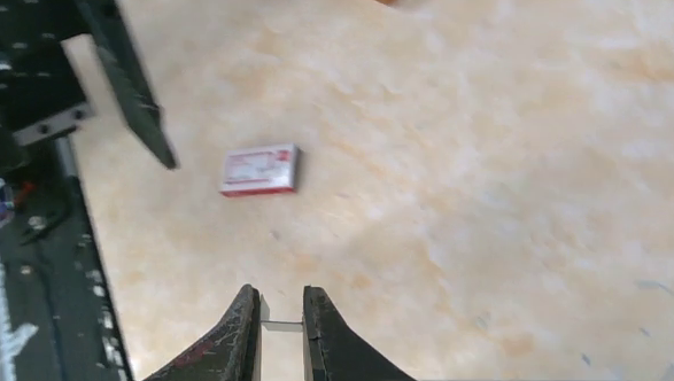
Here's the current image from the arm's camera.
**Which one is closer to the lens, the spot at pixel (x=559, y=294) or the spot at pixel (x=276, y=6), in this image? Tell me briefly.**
Closer: the spot at pixel (x=559, y=294)

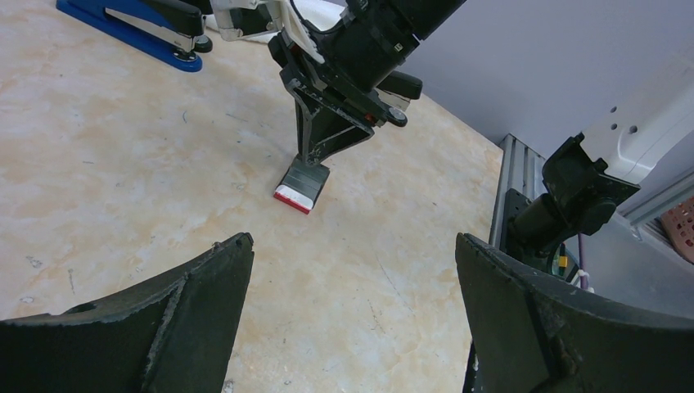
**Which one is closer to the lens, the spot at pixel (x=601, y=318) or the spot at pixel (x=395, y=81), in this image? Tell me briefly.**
Closer: the spot at pixel (x=601, y=318)

